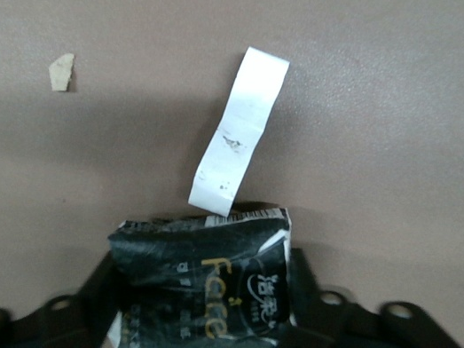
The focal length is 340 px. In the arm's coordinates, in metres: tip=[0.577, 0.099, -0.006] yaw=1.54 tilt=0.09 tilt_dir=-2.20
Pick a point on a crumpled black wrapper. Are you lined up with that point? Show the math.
Crumpled black wrapper: pixel (209, 277)
Spot straight below the gripper: (205, 261)
Error right in the picture ≈ 0.006 m
Error up in the picture ≈ 0.007 m (as if seen from straight overhead; perspective puts the point's pixel below the landing spot)
Picture right, in the arm's axes = (cos(yaw), sin(yaw)) = (cos(1.54), sin(1.54)) = (0.031, 1.000)
Picture up, in the arm's axes = (-sin(yaw), cos(yaw)) = (-1.000, 0.031)
Move = error right · picture right + error up · picture up = 0.006 · (0.031, 1.000) + 0.007 · (-1.000, 0.031) = (-0.007, 0.006) m
New position = tip + move = (0.577, 0.099) + (-0.007, 0.006) = (0.570, 0.105) m
Length of the move = √((-0.007)² + 0.006²) = 0.009 m
Lined up (within 0.02 m)? 0.009 < 0.02, so yes
